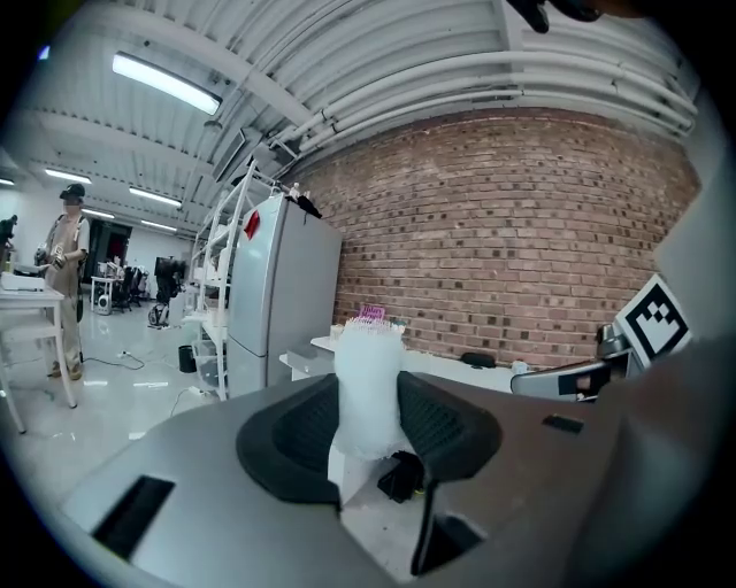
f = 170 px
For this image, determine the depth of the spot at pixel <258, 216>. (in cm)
85.1 cm

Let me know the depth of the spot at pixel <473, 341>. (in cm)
81.0 cm

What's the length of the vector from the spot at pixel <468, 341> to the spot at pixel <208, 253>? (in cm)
250.5 cm

